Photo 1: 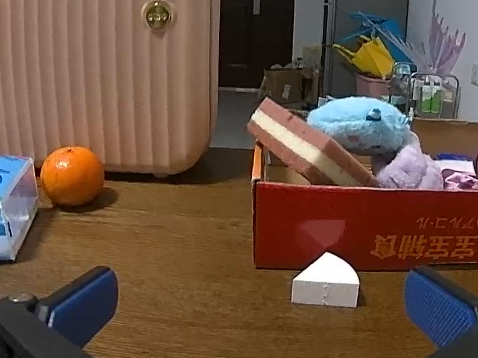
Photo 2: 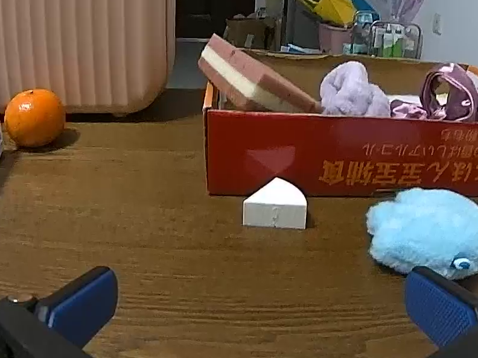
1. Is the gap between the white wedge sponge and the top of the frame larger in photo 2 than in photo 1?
No
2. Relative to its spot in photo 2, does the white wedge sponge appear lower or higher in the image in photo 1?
Lower
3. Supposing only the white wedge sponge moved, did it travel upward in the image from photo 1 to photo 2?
Yes
